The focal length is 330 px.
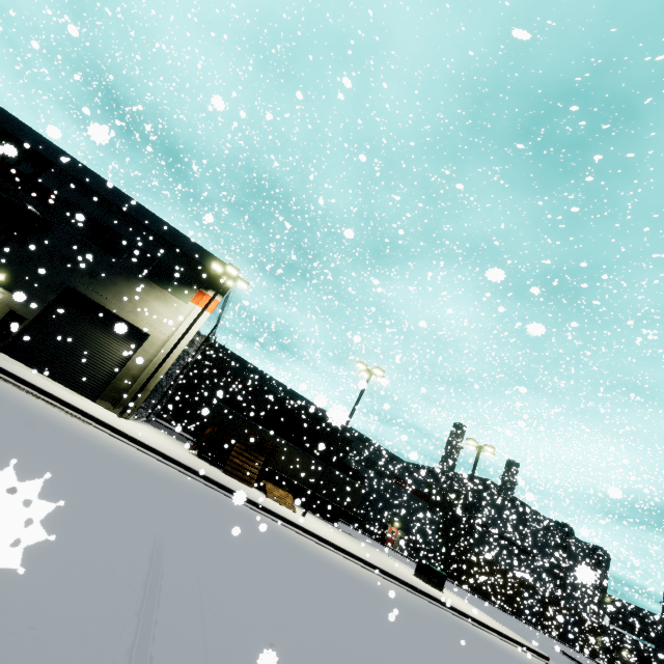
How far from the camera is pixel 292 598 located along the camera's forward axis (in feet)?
20.2

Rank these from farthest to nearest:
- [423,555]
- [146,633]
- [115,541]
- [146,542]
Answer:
[423,555] → [146,542] → [115,541] → [146,633]

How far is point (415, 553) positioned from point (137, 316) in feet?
157

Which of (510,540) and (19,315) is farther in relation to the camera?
(510,540)

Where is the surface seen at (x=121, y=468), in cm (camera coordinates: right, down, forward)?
(-541, 351, 855)

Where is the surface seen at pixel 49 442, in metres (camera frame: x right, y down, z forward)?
(-6.20, 2.42, 7.28)

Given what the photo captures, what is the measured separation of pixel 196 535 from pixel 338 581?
5177mm

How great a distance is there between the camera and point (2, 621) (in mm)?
2404

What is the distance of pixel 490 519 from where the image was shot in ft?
175

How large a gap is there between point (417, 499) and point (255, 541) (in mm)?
46383

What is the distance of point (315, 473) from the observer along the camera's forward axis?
92.7ft

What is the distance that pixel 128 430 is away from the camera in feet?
45.8

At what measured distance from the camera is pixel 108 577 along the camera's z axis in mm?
3625

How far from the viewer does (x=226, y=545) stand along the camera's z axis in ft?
23.3

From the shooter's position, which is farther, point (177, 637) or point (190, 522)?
point (190, 522)

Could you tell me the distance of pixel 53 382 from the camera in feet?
52.2

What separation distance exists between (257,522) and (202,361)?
29.8m

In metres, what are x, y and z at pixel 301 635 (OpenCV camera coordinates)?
(-0.45, 4.44, 4.86)

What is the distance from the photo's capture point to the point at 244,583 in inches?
220

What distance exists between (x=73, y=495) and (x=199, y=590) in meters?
2.59

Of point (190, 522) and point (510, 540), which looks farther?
point (510, 540)

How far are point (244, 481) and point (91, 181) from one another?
19957 millimetres

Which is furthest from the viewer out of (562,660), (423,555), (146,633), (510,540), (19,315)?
(510,540)
